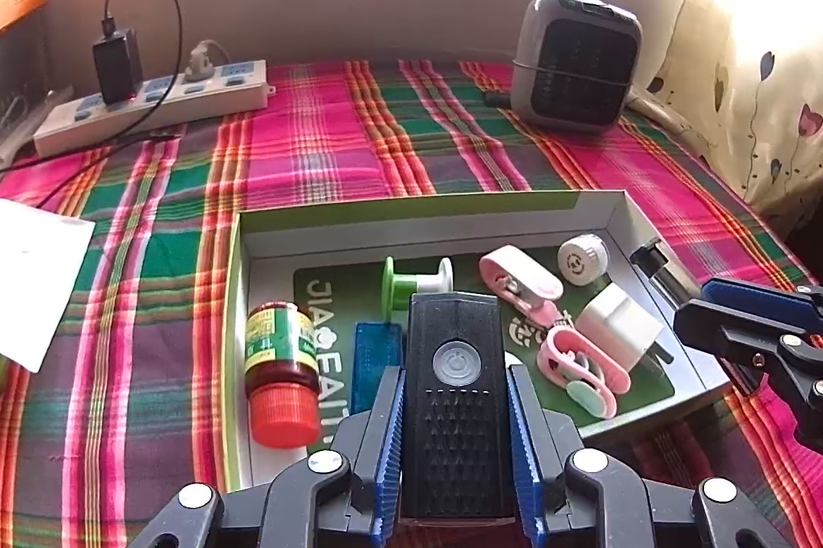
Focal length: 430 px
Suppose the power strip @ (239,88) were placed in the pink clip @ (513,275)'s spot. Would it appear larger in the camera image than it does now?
Yes.

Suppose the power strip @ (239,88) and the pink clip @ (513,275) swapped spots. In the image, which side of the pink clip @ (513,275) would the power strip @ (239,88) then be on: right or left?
Right.

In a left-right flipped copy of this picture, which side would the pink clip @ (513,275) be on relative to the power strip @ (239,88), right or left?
Left.

